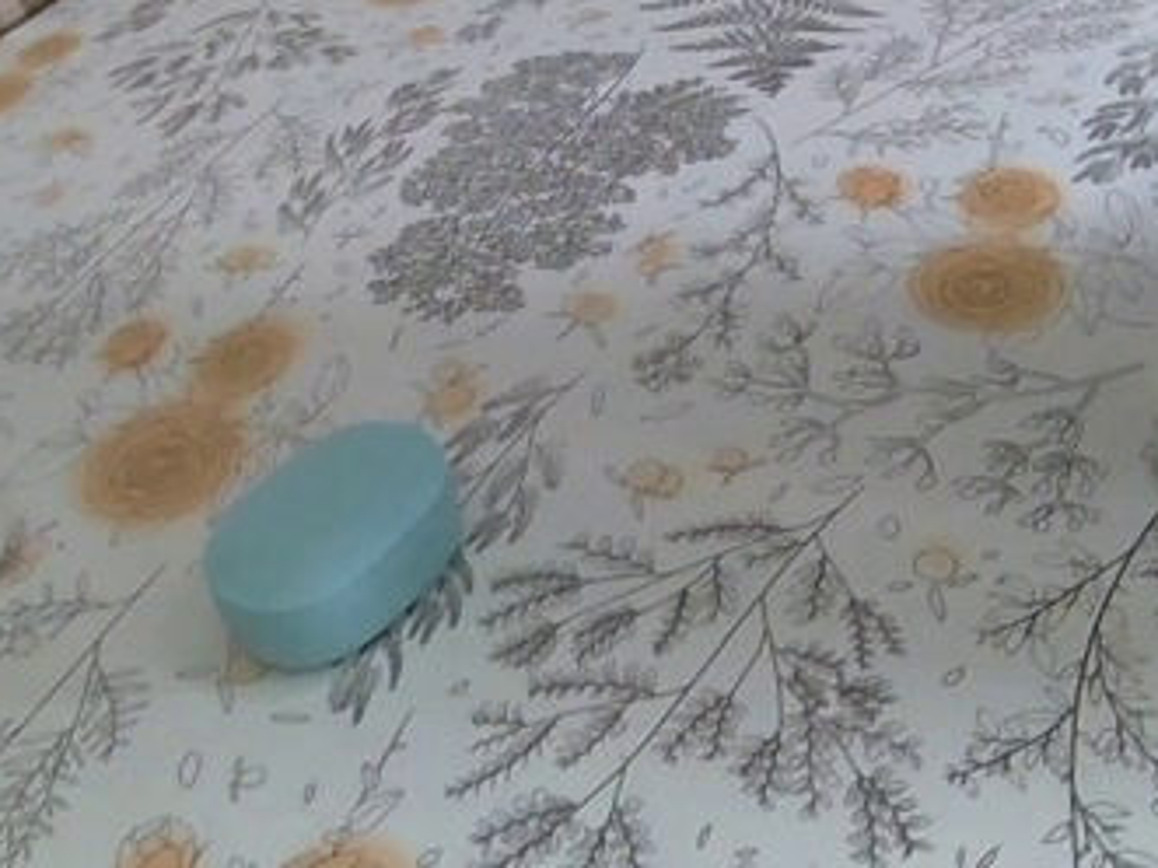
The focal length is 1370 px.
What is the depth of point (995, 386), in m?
0.33
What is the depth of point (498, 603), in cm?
29.8
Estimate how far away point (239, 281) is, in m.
0.42
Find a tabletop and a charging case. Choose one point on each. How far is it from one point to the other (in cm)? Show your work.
Tabletop: pixel (809, 43), depth ≈ 47.7 cm
Charging case: pixel (334, 540), depth ≈ 28.6 cm
Offset in the image plane ≈ 19.2 cm
Depth offset = 47.7 − 28.6 = 19.1 cm
Straight-line distance = √(offset in the image plane² + depth offset²) = √(19.2² + 19.1²) = 27.1 cm
